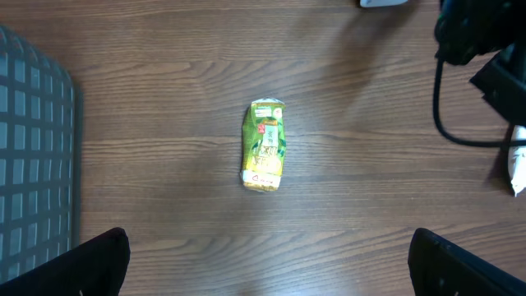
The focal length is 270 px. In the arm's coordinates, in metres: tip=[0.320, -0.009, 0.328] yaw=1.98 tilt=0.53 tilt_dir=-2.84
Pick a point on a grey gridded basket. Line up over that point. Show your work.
Grey gridded basket: at (41, 98)
Where the gripper would land: (249, 185)
Error right in the picture ≈ -0.260 m
Error up in the picture ≈ 0.111 m
Picture right, in the arm's axes = (cos(yaw), sin(yaw)) = (cos(1.98), sin(1.98)) = (-0.398, 0.917)
Picture up, in the arm's axes = (-sin(yaw), cos(yaw)) = (-0.917, -0.398)
Move = error right × picture right + error up × picture up = -0.260 × (-0.398, 0.917) + 0.111 × (-0.917, -0.398) = (0.002, -0.283) m
Target = tip + move = (0.320, -0.009) + (0.002, -0.283) = (0.322, -0.292) m
Length of the move = √(0.002² + (-0.283)²) = 0.283 m
Lined up before the move (within 0.02 m)? 0.283 ≥ 0.02, so no
